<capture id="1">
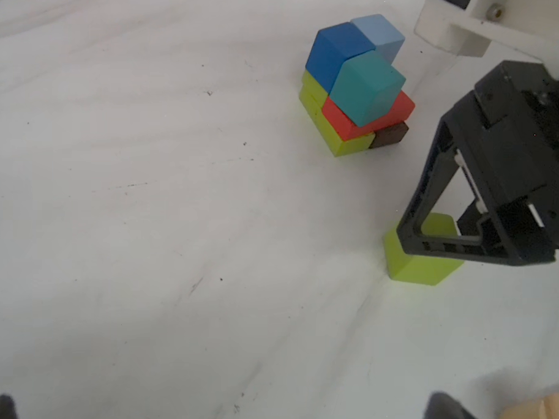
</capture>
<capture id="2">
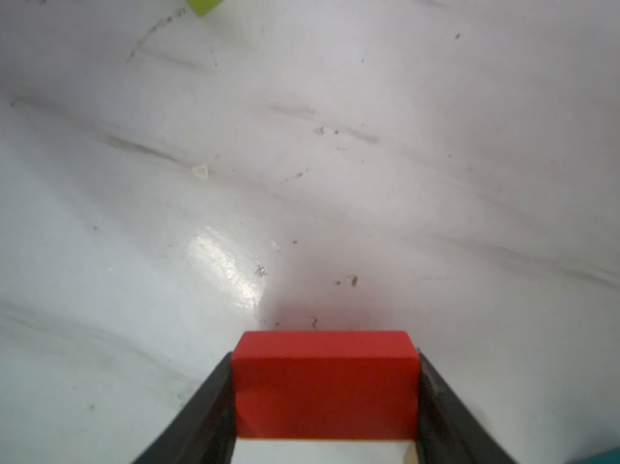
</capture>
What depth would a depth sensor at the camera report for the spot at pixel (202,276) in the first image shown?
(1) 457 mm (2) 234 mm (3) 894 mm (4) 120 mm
2
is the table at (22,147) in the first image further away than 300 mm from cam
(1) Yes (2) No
2
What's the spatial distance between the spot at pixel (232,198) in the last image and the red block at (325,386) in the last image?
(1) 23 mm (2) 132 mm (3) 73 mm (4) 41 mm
3
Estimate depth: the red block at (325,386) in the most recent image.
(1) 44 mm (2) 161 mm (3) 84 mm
3
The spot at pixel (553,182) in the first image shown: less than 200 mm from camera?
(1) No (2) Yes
2
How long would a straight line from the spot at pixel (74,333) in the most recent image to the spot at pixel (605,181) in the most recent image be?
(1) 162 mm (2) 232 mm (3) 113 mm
2
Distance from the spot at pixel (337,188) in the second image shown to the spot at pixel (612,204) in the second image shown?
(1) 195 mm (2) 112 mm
2
